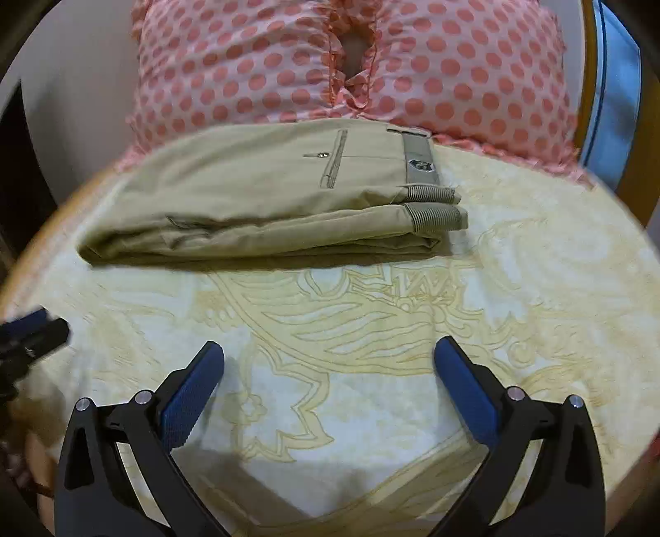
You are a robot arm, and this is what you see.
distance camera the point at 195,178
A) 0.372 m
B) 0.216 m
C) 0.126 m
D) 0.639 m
B
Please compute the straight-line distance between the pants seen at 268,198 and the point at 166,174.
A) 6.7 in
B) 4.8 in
A
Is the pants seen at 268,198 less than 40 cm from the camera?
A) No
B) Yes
B
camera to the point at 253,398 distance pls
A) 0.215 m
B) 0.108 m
B
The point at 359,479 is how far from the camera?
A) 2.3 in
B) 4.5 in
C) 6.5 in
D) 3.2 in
D
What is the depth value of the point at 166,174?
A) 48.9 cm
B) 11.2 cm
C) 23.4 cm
C
